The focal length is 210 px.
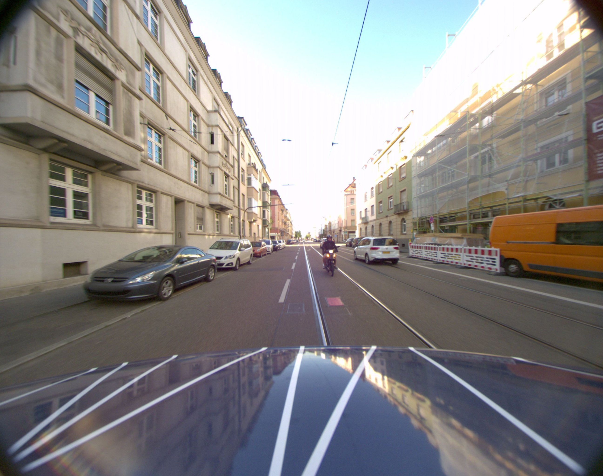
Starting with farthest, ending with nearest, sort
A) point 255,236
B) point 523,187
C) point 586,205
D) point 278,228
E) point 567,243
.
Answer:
point 278,228 → point 255,236 → point 523,187 → point 586,205 → point 567,243

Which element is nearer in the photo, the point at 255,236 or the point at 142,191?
the point at 142,191

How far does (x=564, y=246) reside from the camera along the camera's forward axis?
6.53 metres

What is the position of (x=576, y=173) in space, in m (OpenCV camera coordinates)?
(12.60, -3.07, 9.75)

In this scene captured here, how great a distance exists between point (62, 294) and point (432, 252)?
17229 millimetres

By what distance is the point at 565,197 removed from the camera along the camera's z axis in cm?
1018

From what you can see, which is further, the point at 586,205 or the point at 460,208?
the point at 460,208

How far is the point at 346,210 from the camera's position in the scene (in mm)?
63779

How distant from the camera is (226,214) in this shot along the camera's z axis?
20.3m

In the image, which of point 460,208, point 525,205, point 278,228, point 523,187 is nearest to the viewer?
point 523,187

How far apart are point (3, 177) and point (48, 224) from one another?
4.97ft

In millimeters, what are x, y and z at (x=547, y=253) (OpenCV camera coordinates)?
(7944, 428, 6864)

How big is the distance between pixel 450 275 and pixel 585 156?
6374 mm

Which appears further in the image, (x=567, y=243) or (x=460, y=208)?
(x=460, y=208)

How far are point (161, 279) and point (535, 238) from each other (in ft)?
38.6

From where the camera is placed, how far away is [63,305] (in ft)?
17.7

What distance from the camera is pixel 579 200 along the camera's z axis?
381 inches

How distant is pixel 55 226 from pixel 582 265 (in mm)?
15632

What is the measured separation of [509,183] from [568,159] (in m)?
2.66

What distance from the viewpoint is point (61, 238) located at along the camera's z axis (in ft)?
21.4

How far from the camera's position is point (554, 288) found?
270 inches

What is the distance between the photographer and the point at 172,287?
5.93 meters

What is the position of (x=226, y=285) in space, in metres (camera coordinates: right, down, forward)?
(-2.86, 1.72, 8.02)
